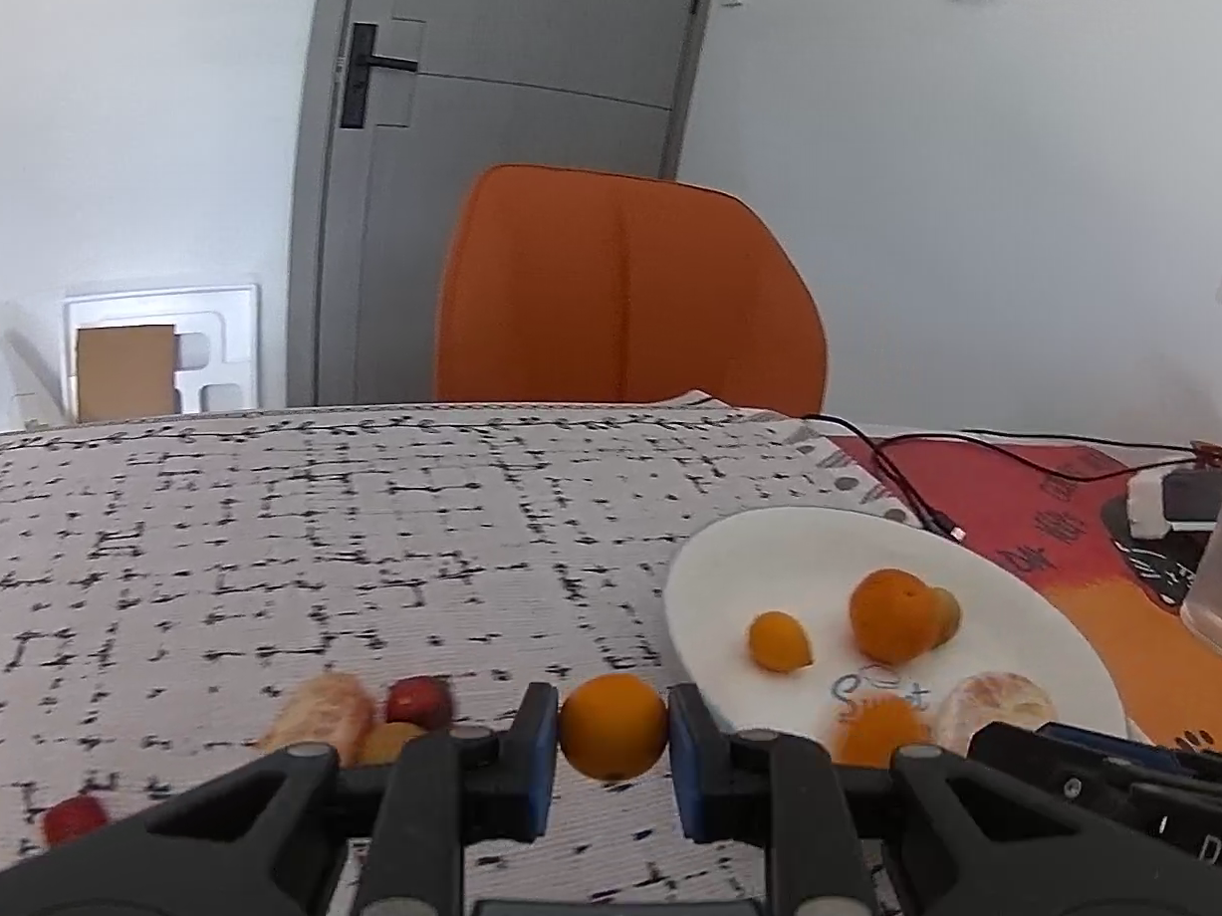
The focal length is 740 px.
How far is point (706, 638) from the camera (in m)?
0.28
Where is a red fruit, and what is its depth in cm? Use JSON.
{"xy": [422, 698], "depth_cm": 22.9}
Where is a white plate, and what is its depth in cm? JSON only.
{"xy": [771, 559], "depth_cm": 33.6}
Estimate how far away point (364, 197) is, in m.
1.42
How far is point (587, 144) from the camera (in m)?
1.55
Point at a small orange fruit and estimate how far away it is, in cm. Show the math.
Position in the image: (776, 640)
Endpoints: (767, 611), (787, 672)
Size in the image = √((787 - 767)² + (672 - 611)²) = 64 px
Physical size ≈ 2.6 cm
Distance from the camera = focal length × physical size / size in the image = 740 × 2.6 / 64 = 30.1 cm
